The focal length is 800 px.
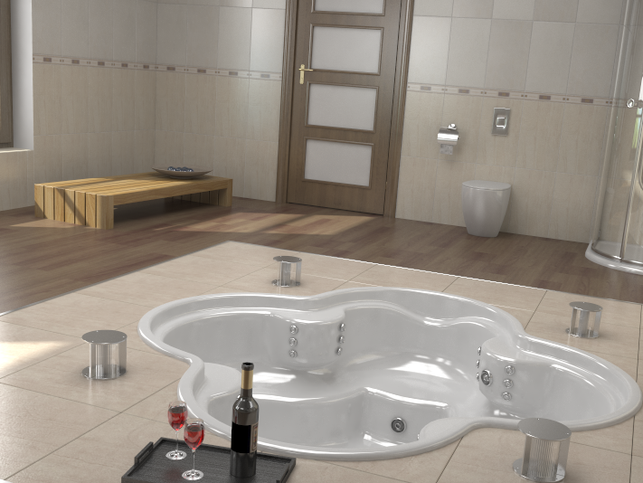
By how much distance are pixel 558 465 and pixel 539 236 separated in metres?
4.00

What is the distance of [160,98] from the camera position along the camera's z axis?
7.13 metres

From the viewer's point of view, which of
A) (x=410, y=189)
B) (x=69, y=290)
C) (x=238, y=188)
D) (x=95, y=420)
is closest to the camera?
(x=95, y=420)

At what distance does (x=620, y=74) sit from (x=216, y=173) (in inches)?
136

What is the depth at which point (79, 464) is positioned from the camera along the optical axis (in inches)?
85.0

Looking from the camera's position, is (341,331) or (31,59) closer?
(341,331)

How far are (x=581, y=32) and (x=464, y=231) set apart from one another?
1653mm

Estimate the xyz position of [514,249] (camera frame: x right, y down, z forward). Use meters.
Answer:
(1.34, 0.05, 5.51)

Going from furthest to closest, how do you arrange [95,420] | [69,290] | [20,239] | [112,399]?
[20,239] → [69,290] → [112,399] → [95,420]

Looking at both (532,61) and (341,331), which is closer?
(341,331)

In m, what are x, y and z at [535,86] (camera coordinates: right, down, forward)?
(1.58, -1.14, 5.89)

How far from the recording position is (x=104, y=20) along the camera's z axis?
6.38m

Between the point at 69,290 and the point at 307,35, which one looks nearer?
the point at 69,290

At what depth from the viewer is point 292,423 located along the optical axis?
3.70 m

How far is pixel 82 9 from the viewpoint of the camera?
6.13 meters

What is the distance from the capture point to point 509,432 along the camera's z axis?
2517 mm

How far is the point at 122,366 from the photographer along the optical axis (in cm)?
282

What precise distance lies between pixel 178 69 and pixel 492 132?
2778 millimetres

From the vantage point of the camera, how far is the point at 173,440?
2.29 metres

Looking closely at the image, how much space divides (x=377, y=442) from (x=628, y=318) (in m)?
1.39

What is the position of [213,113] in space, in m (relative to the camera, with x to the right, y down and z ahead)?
(-0.92, -1.10, 6.95)

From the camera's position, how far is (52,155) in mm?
6024

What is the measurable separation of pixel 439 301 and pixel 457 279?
18.3 inches
